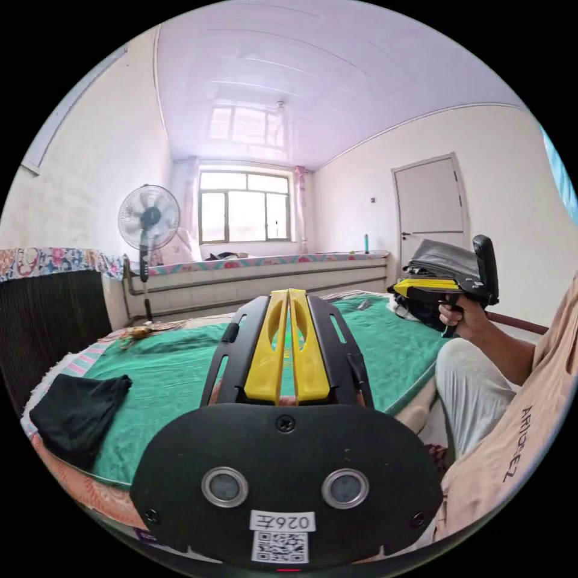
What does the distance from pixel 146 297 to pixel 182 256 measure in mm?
1351

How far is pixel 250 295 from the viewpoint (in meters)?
1.801

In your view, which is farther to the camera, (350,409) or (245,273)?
(245,273)

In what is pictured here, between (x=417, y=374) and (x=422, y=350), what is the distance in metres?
0.165

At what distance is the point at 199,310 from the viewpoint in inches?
63.15

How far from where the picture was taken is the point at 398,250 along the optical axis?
2482 mm

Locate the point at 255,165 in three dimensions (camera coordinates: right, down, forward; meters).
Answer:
(-0.857, -3.068, 3.353)

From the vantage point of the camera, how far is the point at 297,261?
6.533 feet

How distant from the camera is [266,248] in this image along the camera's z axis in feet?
12.827

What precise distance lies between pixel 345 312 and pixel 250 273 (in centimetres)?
112.9

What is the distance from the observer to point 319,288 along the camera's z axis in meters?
2.193

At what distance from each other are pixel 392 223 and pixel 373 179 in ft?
3.175

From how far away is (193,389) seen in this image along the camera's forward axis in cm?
40.2

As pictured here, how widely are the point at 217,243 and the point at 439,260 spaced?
3.816 m

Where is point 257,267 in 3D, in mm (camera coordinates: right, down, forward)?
(-360, -277, 1803)

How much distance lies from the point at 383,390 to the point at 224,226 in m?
3.985

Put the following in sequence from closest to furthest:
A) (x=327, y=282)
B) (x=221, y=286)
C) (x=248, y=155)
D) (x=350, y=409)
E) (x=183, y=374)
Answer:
(x=350, y=409) < (x=183, y=374) < (x=221, y=286) < (x=327, y=282) < (x=248, y=155)

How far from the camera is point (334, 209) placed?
358.1cm

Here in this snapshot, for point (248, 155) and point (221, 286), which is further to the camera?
point (248, 155)

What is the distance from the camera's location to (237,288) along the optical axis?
1748 millimetres

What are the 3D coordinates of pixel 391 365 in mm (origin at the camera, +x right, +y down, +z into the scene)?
(336, 242, 481)

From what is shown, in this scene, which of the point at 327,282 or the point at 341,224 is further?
the point at 341,224

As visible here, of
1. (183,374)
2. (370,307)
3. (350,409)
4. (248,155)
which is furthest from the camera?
(248,155)
